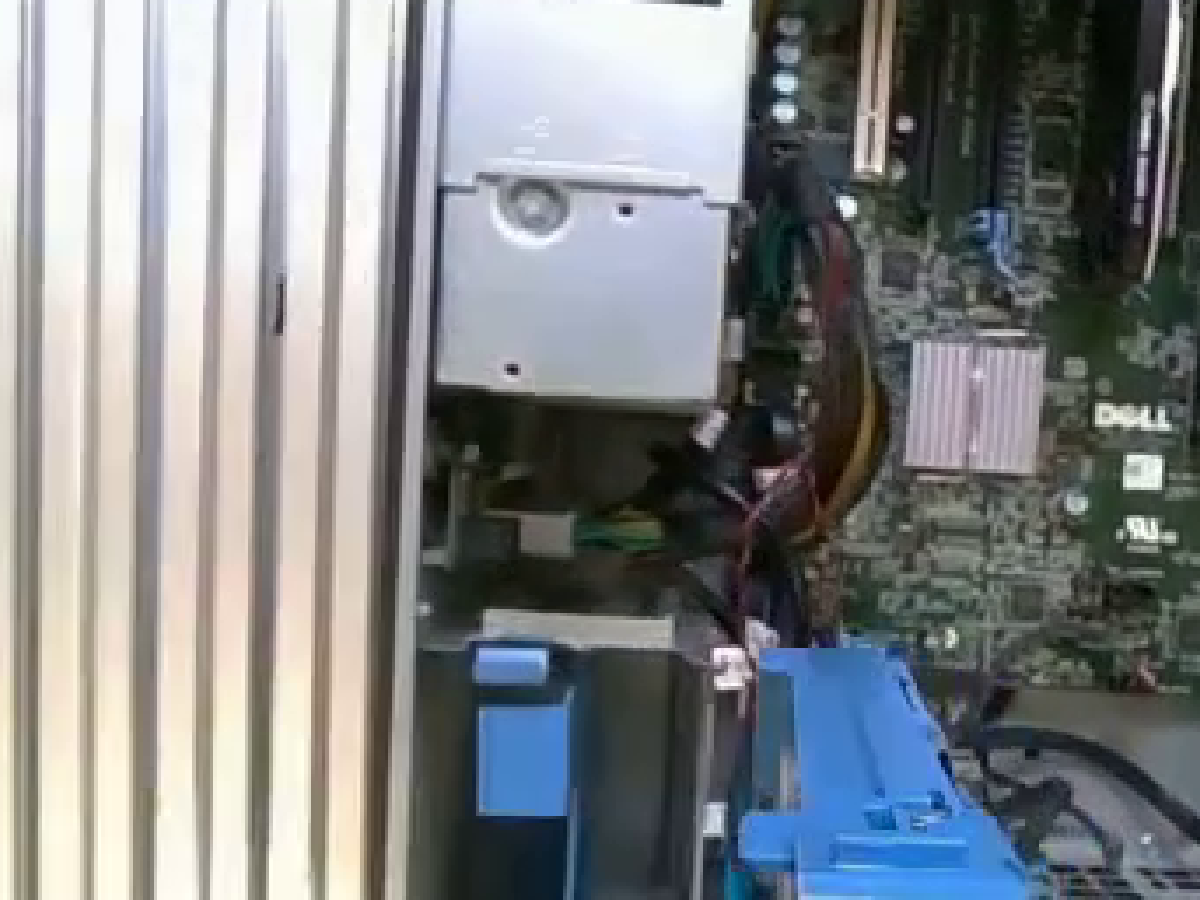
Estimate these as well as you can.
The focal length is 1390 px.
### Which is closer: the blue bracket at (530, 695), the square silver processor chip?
The closer one is the blue bracket.

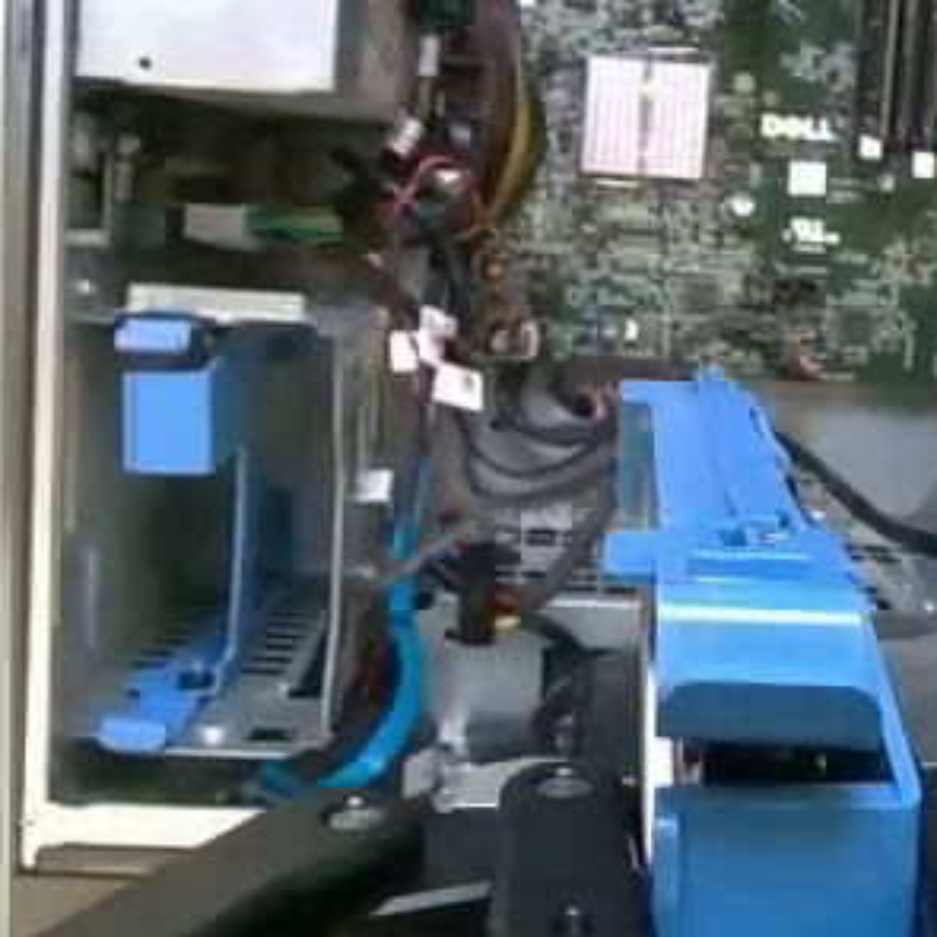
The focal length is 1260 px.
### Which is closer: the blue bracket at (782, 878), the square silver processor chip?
The closer one is the blue bracket.

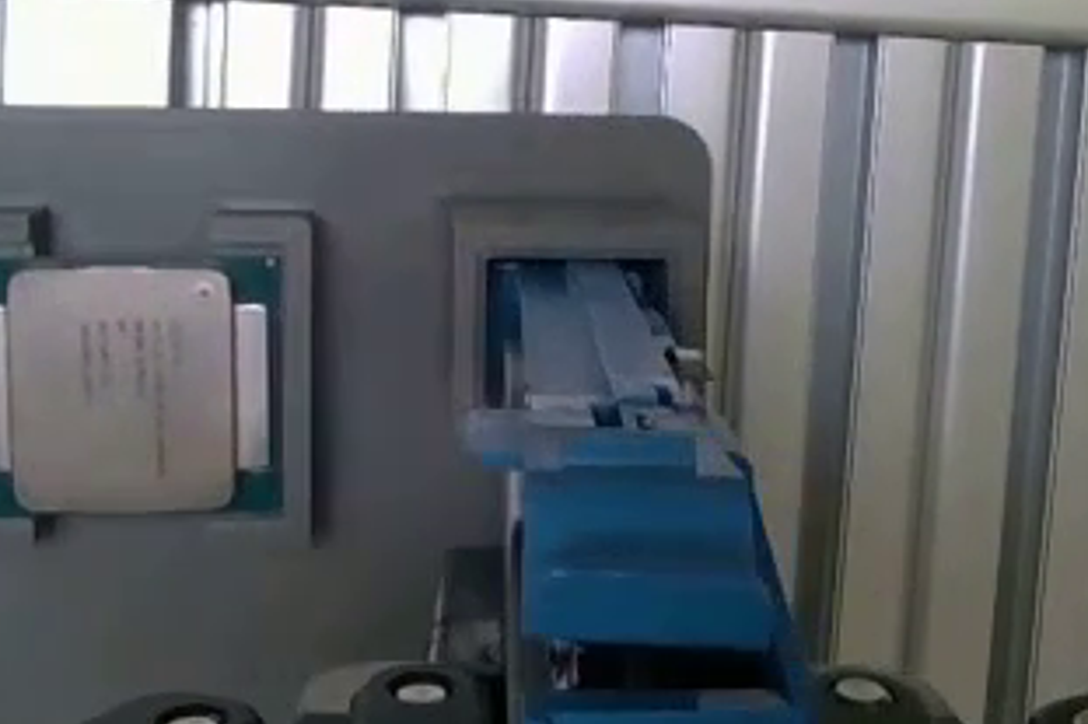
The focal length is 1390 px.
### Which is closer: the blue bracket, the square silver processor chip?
The closer one is the blue bracket.

